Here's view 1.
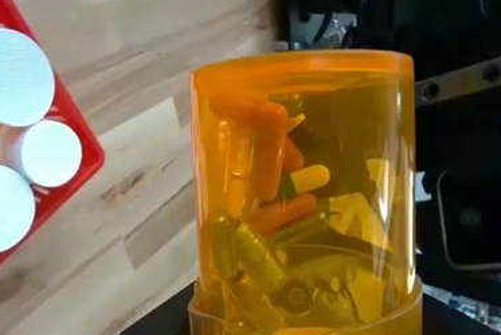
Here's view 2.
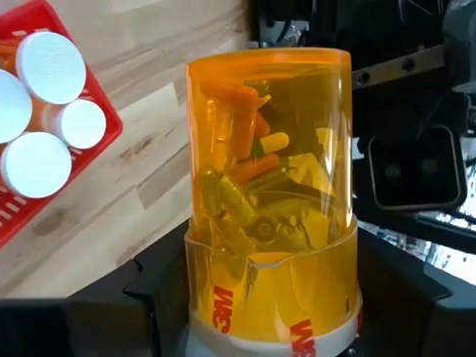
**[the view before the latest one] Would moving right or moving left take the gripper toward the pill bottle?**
left

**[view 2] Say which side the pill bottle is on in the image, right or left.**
left

